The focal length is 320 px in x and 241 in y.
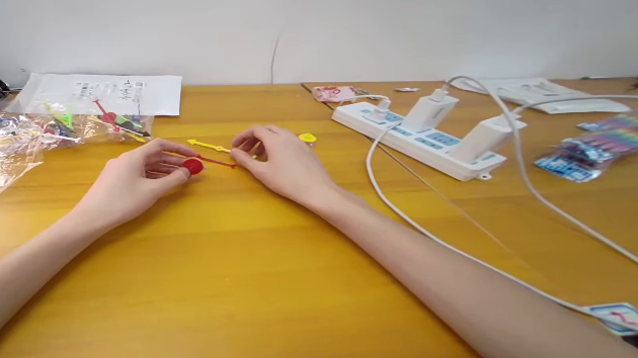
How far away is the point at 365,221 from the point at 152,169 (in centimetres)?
22.0

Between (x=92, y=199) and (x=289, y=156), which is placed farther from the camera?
(x=289, y=156)

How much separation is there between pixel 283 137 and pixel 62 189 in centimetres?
25.7

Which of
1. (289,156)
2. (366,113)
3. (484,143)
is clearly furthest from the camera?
(366,113)

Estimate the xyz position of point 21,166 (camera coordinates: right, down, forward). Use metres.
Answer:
(-0.322, -0.017, 0.271)

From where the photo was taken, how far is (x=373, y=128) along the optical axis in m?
0.52

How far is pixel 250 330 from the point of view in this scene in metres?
0.23

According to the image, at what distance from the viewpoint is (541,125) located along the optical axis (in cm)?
71.6

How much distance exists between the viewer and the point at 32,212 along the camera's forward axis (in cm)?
24.5

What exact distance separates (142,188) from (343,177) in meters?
0.25

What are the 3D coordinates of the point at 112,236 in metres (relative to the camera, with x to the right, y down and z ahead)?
(-0.176, 0.071, 0.248)

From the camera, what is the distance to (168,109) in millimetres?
455

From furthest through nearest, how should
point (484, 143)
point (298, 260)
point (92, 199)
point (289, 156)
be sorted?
point (484, 143), point (289, 156), point (298, 260), point (92, 199)

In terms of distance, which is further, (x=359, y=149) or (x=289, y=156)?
(x=359, y=149)

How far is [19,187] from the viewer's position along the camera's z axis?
258 mm

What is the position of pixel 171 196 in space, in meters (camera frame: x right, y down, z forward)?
(-0.151, 0.027, 0.322)

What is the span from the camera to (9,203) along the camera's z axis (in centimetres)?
24.0

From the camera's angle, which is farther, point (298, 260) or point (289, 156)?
point (289, 156)

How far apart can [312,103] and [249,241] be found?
41.3 cm

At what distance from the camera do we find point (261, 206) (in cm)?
34.4

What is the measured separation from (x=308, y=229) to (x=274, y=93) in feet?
1.37

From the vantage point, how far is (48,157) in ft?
1.00

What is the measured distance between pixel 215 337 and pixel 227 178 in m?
0.21
